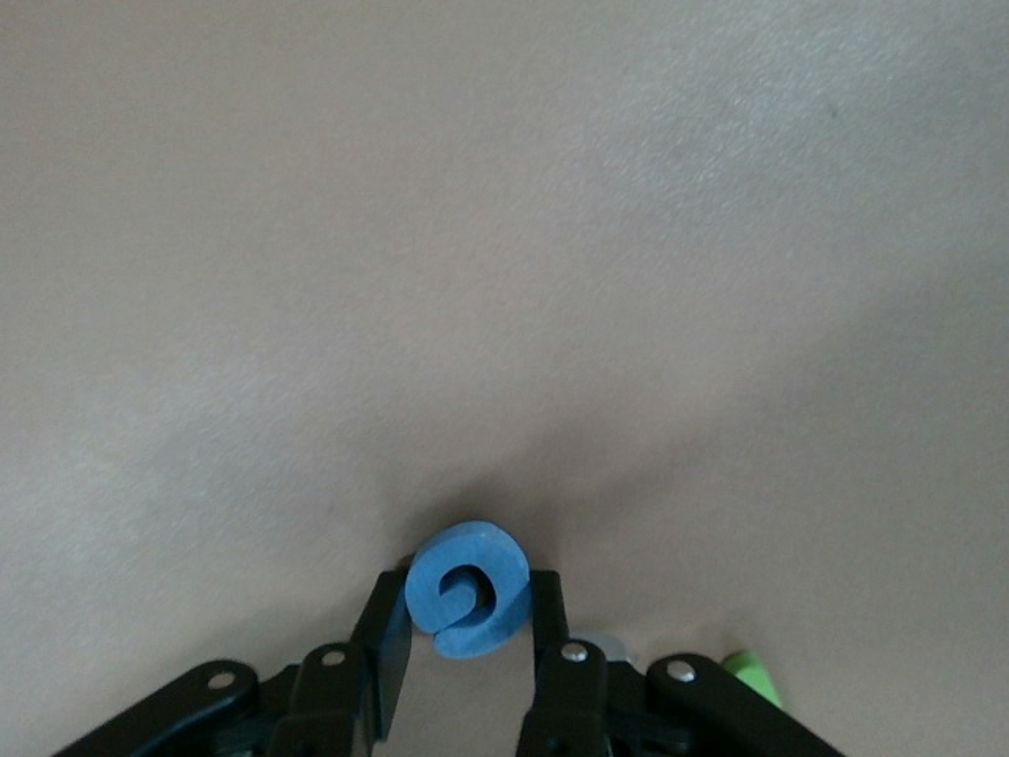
Q1. To pick up the blue foam letter at (469, 587), how wide is it across? Give it in inches. Digits only.
A1. 1.3

Q2. depth from camera for the blue foam letter at (469, 587)
Give it in inches. Digits only.
A2. 5.8

